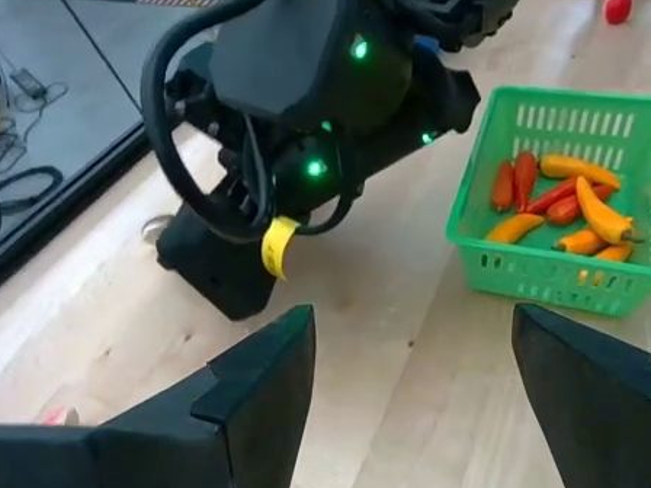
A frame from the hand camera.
Identify whichever of point x=403, y=48 and point x=269, y=388 lies farther from the camera.
point x=403, y=48
point x=29, y=161 further from lens than point x=252, y=71
yes
I'm trying to figure out if point x=211, y=234 or point x=141, y=275 is closer to the camera. Which?
point x=211, y=234
how far away is point x=252, y=71 from point x=141, y=275
20.7 cm
Compute the norm of the vector from point x=29, y=161 to point x=316, y=86.
246.1 cm
How much distance lies between point x=269, y=388 and point x=403, y=48, point to point?
16.2 cm
What is the depth value of point x=316, y=86?
17.1 cm
